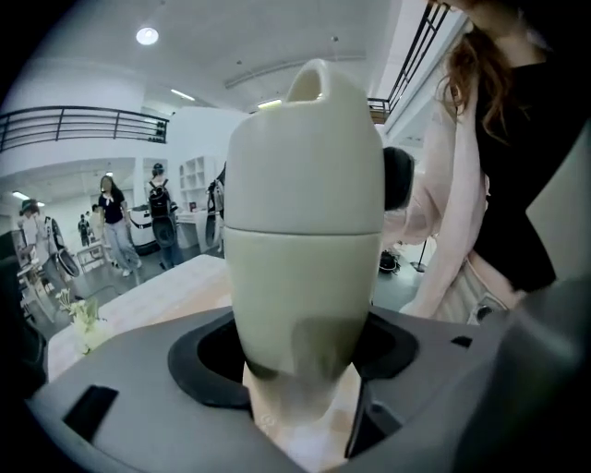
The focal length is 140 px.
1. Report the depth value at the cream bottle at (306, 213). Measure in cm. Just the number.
8.5
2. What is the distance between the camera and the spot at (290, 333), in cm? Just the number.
9.0
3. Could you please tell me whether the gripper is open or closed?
Open, around an object
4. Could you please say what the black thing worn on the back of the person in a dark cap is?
It is a backpack.
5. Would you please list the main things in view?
Bottle-like container, gripper, table, flowers, people, railings, shelves, ceiling lights
